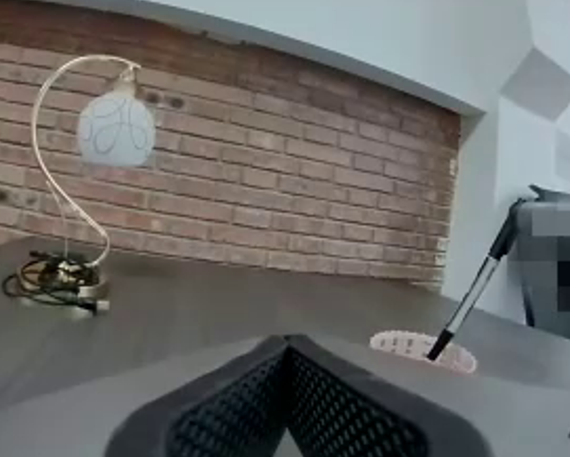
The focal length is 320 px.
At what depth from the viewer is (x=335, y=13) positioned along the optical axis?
82.3 cm

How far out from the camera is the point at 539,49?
0.83 metres

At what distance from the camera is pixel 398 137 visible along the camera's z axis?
1086mm

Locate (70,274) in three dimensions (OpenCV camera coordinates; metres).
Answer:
(-0.350, 0.086, 0.469)

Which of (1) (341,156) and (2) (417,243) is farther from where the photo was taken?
(2) (417,243)

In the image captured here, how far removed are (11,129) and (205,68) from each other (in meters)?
0.61

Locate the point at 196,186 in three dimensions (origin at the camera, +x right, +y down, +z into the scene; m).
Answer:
(-0.257, -0.118, 0.894)

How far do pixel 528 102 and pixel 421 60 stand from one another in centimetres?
52.9

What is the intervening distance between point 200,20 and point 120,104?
19.20 inches

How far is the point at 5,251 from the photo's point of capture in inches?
22.10

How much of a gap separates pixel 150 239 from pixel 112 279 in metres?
0.28

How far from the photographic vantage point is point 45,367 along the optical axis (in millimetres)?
279

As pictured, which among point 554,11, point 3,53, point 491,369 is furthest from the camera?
point 554,11

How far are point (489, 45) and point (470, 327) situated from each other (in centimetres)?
106.7

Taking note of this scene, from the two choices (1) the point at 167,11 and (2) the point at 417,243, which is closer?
(1) the point at 167,11

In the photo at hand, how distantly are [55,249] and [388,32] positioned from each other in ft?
3.81

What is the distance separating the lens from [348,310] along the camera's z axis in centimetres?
68.5

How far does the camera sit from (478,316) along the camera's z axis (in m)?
0.72

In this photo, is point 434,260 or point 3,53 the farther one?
point 434,260

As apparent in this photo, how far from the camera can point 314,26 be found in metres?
0.81

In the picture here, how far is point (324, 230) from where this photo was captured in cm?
103.2

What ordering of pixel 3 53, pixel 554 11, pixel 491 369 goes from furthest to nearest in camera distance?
pixel 554 11
pixel 3 53
pixel 491 369

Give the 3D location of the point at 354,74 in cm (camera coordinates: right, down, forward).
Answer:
(24.6, -53.1, 100.6)
